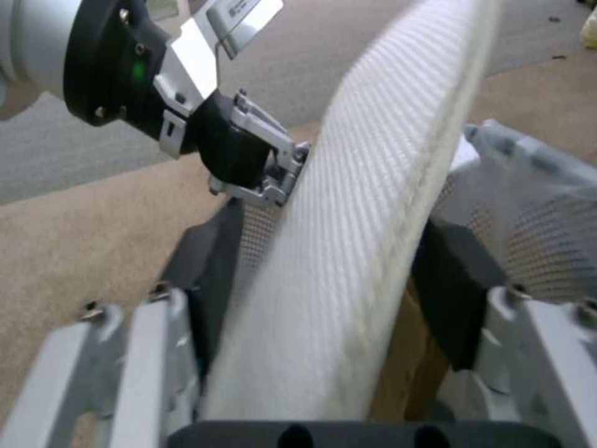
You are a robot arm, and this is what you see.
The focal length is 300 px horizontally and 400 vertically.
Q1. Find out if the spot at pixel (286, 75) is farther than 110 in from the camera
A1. No

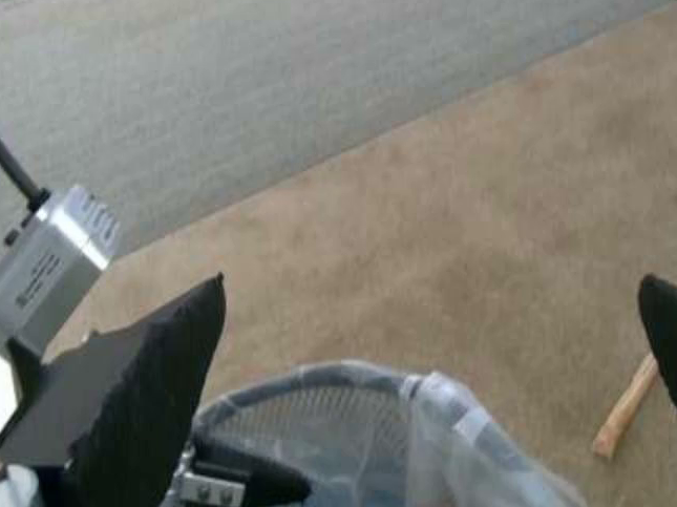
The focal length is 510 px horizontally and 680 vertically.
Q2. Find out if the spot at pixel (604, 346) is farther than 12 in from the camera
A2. Yes

